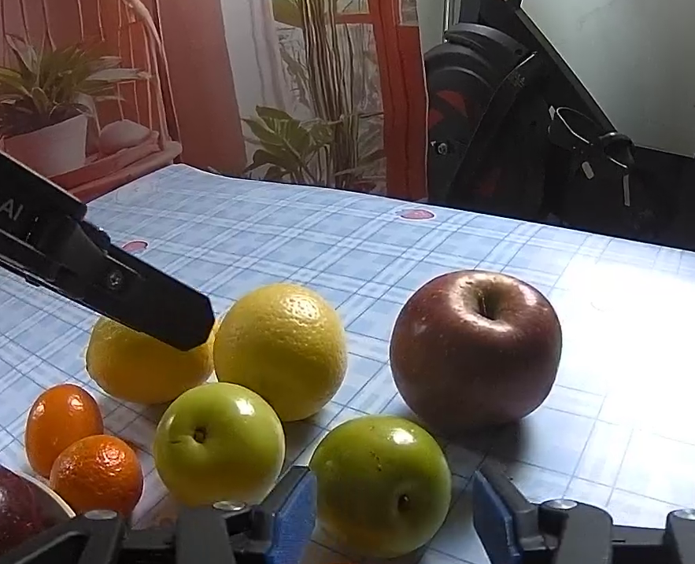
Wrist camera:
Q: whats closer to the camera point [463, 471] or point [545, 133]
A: point [463, 471]
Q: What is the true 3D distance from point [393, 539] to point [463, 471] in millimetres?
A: 58
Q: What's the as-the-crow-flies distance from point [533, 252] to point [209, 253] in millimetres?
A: 225
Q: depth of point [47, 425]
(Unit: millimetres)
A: 220
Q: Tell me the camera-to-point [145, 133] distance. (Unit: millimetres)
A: 936
